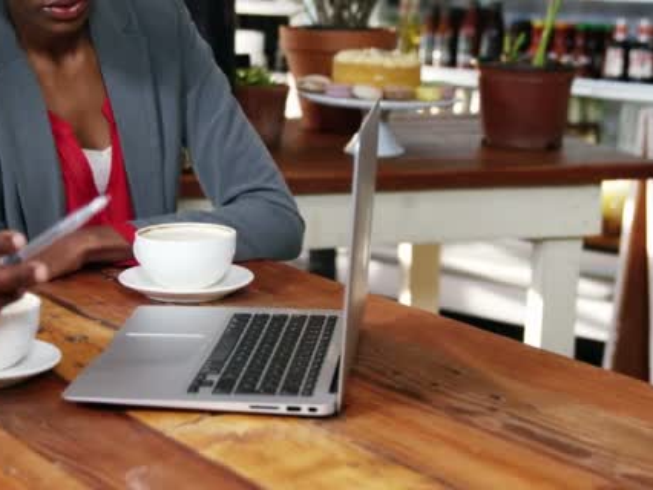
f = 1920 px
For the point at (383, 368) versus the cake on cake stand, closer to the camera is the point at (383, 368).
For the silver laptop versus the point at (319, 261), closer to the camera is the silver laptop.
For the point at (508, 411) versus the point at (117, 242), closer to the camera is the point at (508, 411).
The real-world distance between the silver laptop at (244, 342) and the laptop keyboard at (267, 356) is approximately 6 cm.
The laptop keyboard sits 187 cm from the camera.
